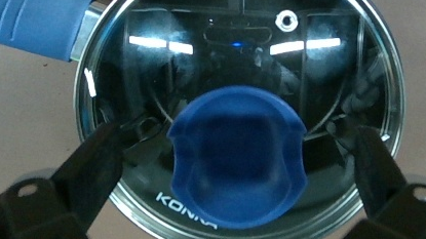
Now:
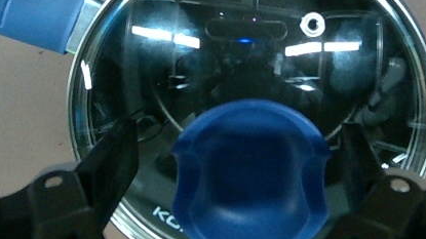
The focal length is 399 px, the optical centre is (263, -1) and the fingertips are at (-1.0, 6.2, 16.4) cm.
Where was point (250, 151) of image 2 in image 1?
[235, 132]
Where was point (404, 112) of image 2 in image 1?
[384, 98]
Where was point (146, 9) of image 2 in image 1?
[140, 16]
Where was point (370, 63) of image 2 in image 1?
[340, 52]
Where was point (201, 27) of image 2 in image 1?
[193, 32]
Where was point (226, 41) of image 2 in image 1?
[218, 44]
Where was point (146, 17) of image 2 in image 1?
[140, 23]
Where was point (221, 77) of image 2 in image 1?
[210, 72]
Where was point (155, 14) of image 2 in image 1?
[148, 20]
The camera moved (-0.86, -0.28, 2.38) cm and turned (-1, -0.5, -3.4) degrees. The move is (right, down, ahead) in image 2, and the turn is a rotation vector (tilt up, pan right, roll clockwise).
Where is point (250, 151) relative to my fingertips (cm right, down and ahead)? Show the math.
Same point in image 1: (235, 132)
Lens distortion: small
Without the rotation = (235, 132) rotated by (1, 0.5, 3.4) degrees = (231, 122)
Shift in y = 122 − 151 = -29 px
Pixels from centre = 122 − (-1) = 123 px
Depth = (focal length × move down − pixels from centre × move ahead) / shift = (399 × (-0.28) − 123 × 2.38) / (-29) = (-111.72 − 292.74) / (-29) = -404.46 / (-29) = 13.9 cm
Right of the camera = (x − centre x) × depth / focal length = (250 − 263) × 13.9 / 399 = -0.5 cm
Down from the camera = (y − centre y) × depth / focal length = (151 − (-1)) × 13.9 / 399 = 5.3 cm
Offset = (right, down, depth) − fingertips = (-0.5, 5.3, 13.9) − (-1.0, 6.2, 16.4) = (0.5, -0.9, -2.5) cm
If I closed now, would that point be between the fingertips? maybe
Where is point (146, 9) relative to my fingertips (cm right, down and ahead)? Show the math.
Same point in image 1: (140, 16)
Lens distortion: small
Without the rotation = (140, 16) rotated by (1, 0.5, 3.4) degrees = (143, 2)
Shift in y = 2 − 9 = -7 px, too small to triangulate
Estimated depth ≈ 18.9 cm
Right of the camera = (x − centre x) × depth / focal length = (146 − 263) × 18.9 / 399 = -5.5 cm
Down from the camera = (y − centre y) × depth / focal length = (9 − (-1)) × 18.9 / 399 = 0.5 cm
Offset = (right, down, depth) − fingertips = (-5.5, 0.5, 18.9) − (-1.0, 6.2, 16.4) = (-4.5, -5.7, 2.5) cm
If I closed now, would that point be between the fingertips? no
